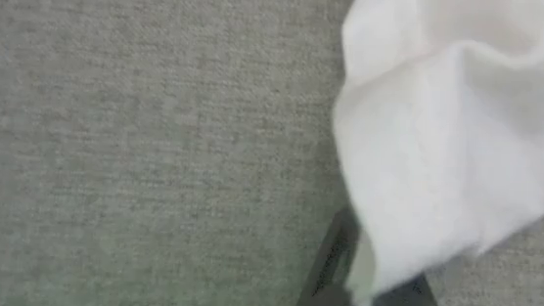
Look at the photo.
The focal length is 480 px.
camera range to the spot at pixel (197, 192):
9.7 cm
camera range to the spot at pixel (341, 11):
11.0 cm
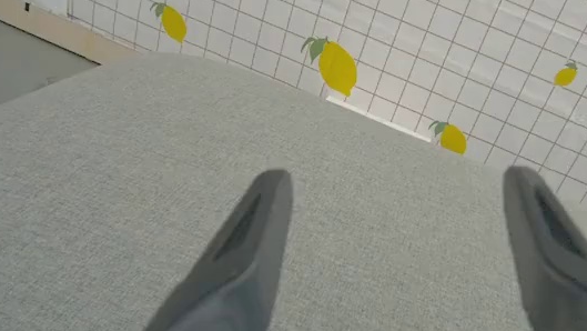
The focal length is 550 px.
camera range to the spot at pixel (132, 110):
41.6 cm
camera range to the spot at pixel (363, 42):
97.0 cm
